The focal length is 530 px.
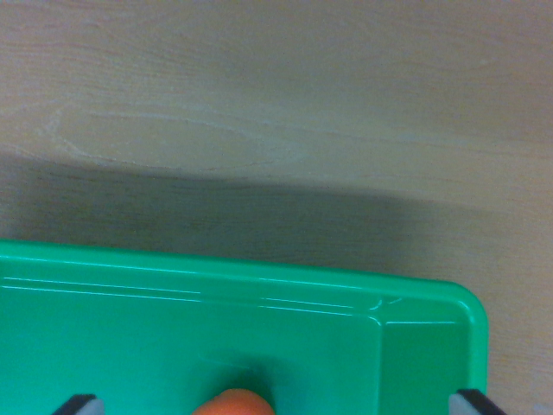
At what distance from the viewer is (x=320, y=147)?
457 millimetres

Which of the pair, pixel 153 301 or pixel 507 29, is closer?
pixel 153 301

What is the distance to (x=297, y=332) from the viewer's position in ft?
1.436

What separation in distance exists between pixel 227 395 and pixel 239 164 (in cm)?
18.6

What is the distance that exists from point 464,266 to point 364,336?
0.106 meters

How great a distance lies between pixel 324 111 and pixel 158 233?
17.7cm

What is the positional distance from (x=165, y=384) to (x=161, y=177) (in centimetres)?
16.9

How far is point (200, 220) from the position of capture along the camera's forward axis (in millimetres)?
445

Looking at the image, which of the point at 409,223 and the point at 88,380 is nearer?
the point at 88,380

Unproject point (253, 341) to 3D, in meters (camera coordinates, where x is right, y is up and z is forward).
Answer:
(-0.022, -0.105, 0.435)

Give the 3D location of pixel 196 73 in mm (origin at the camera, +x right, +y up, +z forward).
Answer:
(-72, 121, 458)

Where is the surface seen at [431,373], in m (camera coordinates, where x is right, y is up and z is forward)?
(0.102, -0.107, 0.358)

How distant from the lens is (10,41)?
45.2cm

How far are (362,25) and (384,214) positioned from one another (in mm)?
170

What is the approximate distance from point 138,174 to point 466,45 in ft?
1.018

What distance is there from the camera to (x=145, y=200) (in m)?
0.444

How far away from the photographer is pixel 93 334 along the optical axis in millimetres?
426

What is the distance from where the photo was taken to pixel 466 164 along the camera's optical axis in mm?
465

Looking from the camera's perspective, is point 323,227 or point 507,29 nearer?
point 323,227

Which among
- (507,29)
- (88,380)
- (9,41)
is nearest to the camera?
(88,380)

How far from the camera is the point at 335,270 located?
31.9cm

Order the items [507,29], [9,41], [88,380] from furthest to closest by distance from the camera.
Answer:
[507,29]
[9,41]
[88,380]

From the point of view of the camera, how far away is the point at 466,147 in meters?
0.466
